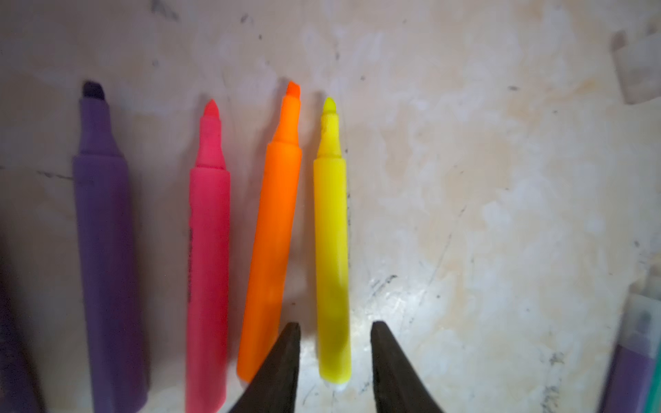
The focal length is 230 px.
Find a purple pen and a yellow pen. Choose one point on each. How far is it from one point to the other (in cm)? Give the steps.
Purple pen: pixel (118, 372), depth ≈ 8.6 cm
Yellow pen: pixel (331, 237), depth ≈ 9.9 cm
Difference across the image ≈ 9.2 cm
Depth difference = 9.9 − 8.6 = 1.3 cm
Distance = √(difference across the image² + depth difference²) = √(9.2² + 1.3²) = 9.3 cm
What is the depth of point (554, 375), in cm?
14.8
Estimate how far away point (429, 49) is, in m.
0.122
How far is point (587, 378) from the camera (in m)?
0.155
